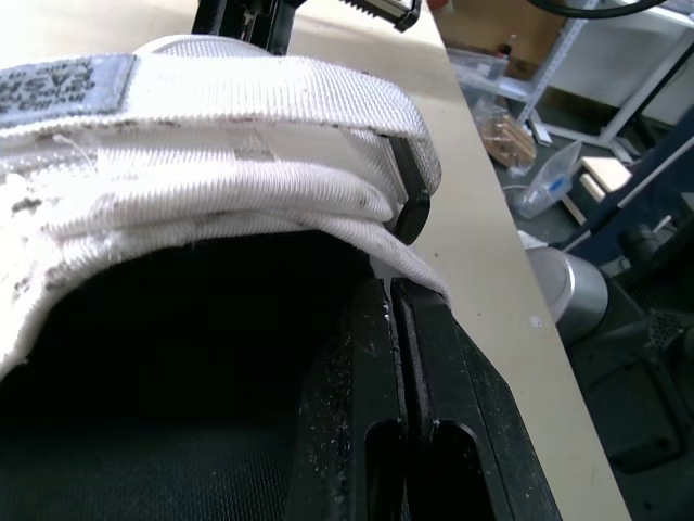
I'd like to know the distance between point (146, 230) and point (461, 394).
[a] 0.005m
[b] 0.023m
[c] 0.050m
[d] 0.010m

c

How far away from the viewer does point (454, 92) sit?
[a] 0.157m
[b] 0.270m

b

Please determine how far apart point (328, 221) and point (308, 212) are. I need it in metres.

0.004m.

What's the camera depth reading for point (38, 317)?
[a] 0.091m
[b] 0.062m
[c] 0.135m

b

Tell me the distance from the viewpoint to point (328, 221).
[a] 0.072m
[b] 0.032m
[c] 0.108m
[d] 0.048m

a

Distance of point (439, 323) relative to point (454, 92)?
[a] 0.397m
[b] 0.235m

b

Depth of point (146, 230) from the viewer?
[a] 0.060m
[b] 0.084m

a

